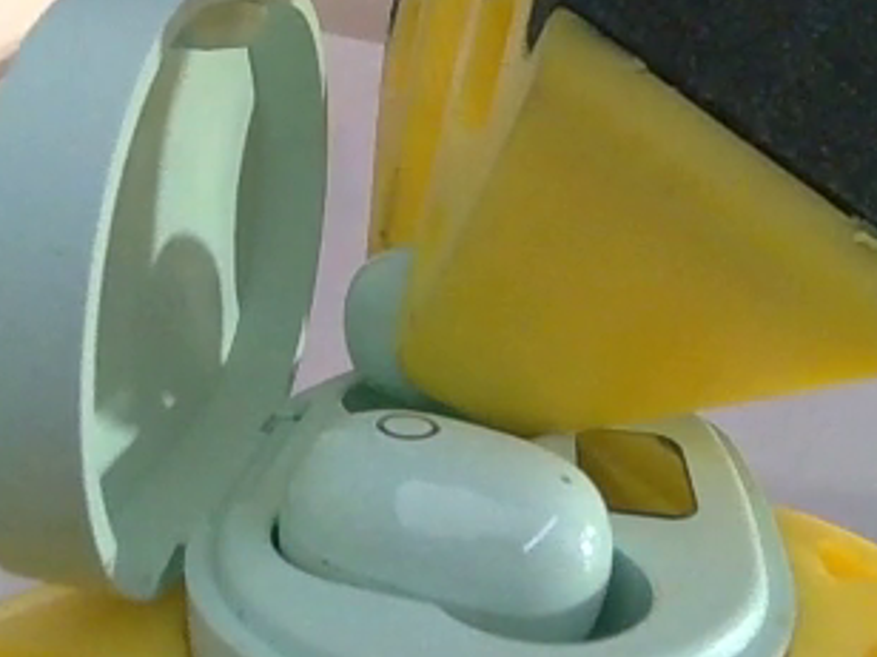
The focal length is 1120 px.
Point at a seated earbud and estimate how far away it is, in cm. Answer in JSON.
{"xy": [448, 513], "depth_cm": 6.5}
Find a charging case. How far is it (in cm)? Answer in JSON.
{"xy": [138, 243], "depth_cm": 8.3}
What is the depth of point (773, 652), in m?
0.06
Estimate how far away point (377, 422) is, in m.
0.07
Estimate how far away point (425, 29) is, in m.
0.12
